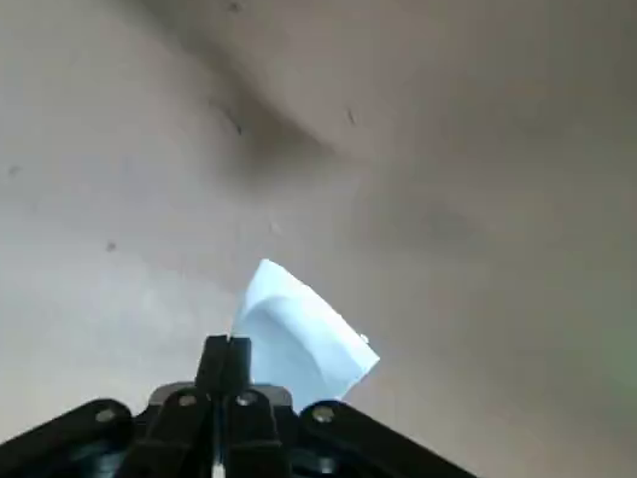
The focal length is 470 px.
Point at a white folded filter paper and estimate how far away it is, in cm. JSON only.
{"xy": [304, 336], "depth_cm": 17.4}
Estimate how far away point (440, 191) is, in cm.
25.2
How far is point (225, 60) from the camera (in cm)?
20.6
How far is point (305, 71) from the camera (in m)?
0.214
